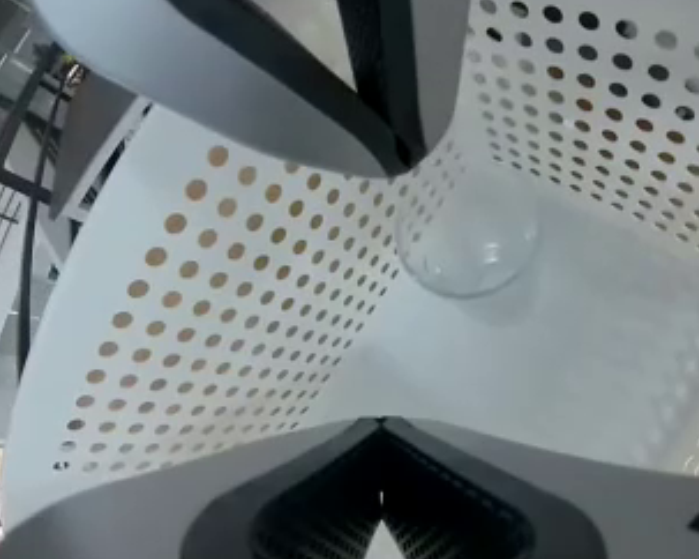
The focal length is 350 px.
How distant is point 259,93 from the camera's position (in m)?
0.067

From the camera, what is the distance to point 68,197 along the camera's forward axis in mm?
1026

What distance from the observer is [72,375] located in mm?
132

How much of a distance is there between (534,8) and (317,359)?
0.245m

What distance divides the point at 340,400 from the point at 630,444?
21.5 centimetres

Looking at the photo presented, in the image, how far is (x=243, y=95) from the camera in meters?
0.067

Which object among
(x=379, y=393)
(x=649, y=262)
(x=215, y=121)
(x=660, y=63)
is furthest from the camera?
(x=379, y=393)

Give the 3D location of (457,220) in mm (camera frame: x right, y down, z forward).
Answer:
(81, -44, 248)

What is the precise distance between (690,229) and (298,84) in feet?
0.766

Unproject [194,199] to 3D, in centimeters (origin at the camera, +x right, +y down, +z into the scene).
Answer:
(-6.5, -3.2, 13.7)

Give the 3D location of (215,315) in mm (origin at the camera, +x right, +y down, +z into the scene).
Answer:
(-68, 19, 172)

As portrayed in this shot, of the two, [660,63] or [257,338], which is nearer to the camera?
[660,63]

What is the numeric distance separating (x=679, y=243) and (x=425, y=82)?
0.220m

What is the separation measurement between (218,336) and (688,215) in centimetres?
27.3

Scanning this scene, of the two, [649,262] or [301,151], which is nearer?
[301,151]

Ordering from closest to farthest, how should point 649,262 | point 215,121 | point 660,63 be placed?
point 215,121 < point 660,63 < point 649,262

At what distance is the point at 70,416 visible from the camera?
0.138m

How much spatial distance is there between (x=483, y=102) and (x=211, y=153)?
168 mm

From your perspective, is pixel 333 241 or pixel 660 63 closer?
pixel 660 63

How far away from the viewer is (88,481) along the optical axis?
16.0 centimetres

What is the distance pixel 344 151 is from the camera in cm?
8.3

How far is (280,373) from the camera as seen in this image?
0.230 metres

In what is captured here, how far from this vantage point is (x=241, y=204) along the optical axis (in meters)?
0.153
